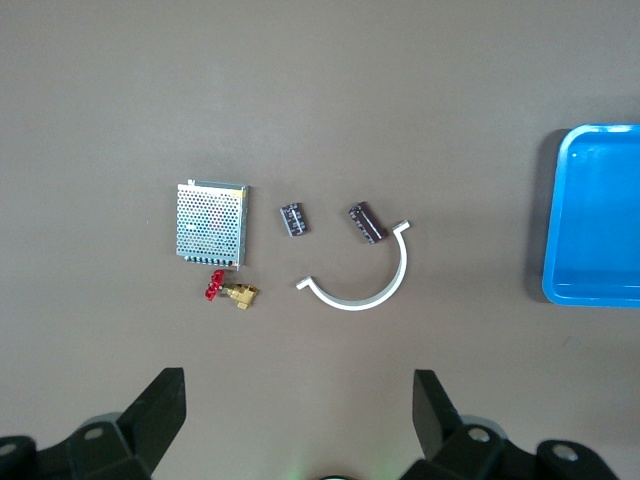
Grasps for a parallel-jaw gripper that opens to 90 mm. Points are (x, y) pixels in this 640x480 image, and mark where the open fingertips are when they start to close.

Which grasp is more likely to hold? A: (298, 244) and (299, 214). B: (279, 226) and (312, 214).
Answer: B

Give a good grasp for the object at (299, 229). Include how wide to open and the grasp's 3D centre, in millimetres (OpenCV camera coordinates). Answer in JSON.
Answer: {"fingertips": [[281, 224], [308, 213]], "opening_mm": 47, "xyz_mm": [-44, -40, 605]}

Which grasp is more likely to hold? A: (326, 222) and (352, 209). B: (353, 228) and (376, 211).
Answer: B

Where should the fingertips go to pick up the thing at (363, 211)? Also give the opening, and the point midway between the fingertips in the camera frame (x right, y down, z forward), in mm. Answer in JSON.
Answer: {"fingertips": [[353, 231], [379, 213]], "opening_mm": 48, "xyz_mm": [67, -33, 600]}

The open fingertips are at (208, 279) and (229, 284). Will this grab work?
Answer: Yes

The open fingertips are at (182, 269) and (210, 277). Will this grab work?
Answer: No

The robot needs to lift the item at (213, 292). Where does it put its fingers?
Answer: [[208, 277], [230, 285]]

